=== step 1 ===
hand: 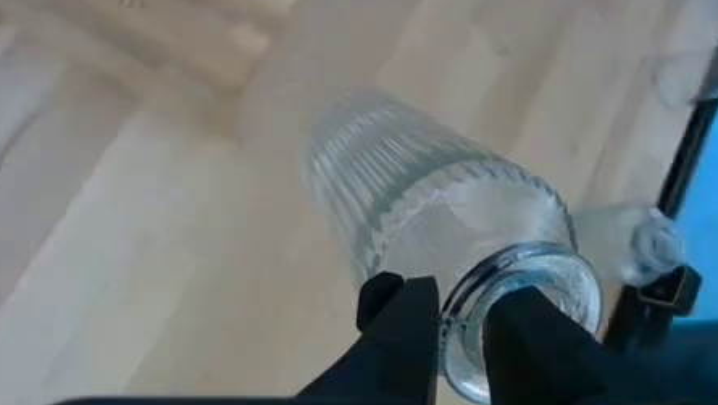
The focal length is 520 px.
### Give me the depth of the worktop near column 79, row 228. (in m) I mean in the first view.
0.373

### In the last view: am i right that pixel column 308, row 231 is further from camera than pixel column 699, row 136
no

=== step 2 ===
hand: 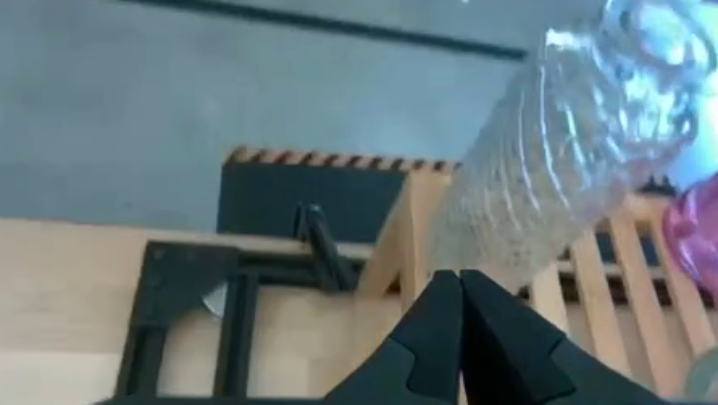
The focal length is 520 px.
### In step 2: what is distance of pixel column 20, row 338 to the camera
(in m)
0.345

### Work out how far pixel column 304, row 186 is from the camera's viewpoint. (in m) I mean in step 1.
0.421

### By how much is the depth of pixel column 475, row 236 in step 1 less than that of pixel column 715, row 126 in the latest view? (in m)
1.831

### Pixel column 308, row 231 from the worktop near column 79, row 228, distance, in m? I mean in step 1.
0.158

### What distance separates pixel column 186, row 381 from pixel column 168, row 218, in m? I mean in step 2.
1.048

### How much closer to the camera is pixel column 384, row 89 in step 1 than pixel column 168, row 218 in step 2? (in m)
0.891

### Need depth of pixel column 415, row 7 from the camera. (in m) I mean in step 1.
0.453

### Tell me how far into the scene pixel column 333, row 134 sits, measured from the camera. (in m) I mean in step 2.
1.563

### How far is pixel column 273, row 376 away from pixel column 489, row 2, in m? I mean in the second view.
2.019

